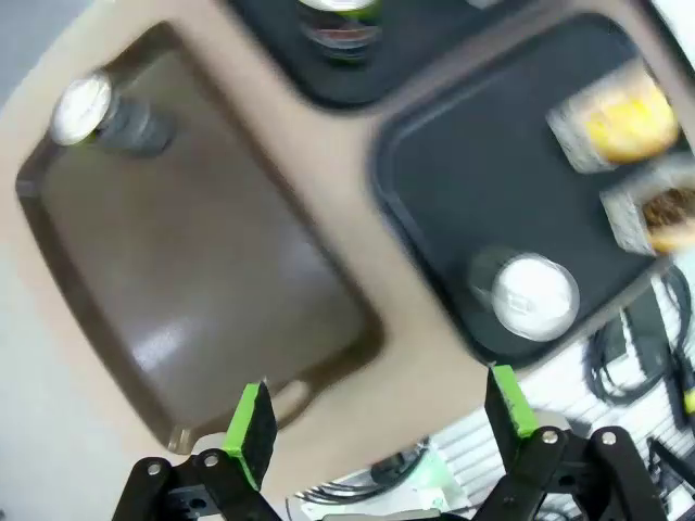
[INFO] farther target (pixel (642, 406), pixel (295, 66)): Pixel (642, 406)
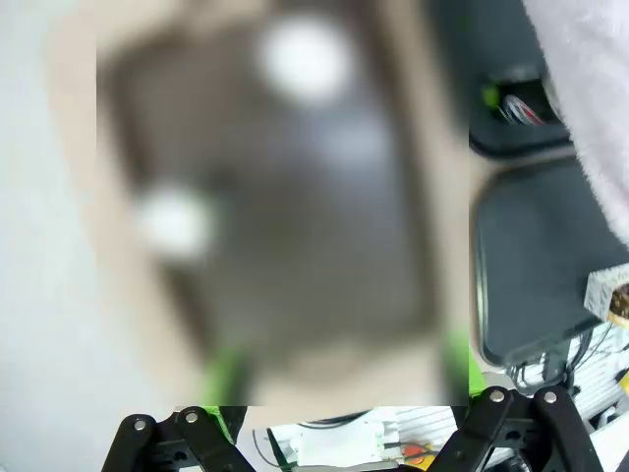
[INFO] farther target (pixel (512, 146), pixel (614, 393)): Pixel (614, 393)
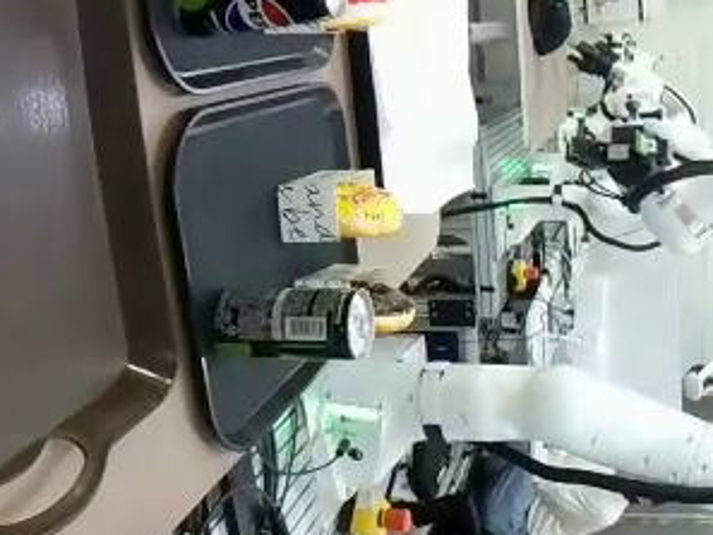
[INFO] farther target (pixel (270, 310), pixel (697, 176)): Pixel (697, 176)
